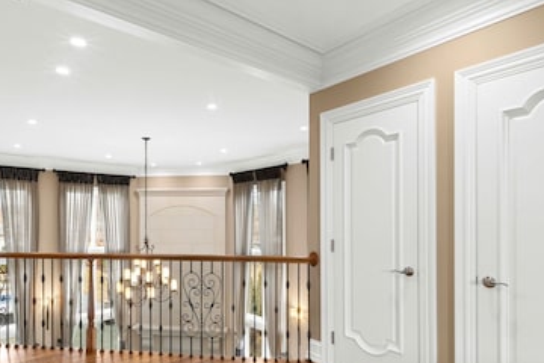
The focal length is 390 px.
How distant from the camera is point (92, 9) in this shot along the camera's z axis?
218 centimetres

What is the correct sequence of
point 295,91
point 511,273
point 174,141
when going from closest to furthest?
point 511,273
point 295,91
point 174,141

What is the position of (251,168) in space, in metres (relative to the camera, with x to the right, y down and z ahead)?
(-0.44, -0.21, 7.69)

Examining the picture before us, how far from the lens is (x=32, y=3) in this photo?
249 centimetres

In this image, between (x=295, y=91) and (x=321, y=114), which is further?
(x=295, y=91)

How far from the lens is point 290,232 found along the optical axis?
6.95 metres

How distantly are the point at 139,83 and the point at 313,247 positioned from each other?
2.30m

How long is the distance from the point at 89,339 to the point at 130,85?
247cm

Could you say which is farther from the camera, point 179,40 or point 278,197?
point 278,197

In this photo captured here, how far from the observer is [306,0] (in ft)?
8.86

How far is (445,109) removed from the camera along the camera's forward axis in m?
2.69

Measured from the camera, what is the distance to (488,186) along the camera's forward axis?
242 centimetres

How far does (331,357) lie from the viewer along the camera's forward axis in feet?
10.4

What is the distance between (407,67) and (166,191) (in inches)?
251

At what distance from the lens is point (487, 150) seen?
2.45 m

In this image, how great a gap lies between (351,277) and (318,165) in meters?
0.99

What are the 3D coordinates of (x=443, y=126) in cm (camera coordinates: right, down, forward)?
(108, -33, 268)

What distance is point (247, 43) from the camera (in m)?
2.93

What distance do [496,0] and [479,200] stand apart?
1151 millimetres

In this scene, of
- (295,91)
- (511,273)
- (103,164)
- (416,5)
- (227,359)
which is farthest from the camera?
(103,164)

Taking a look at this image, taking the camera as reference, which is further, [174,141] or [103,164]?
[103,164]

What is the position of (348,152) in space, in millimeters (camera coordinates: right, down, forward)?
(587, -213, 3231)

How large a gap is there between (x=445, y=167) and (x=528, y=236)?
0.62 meters
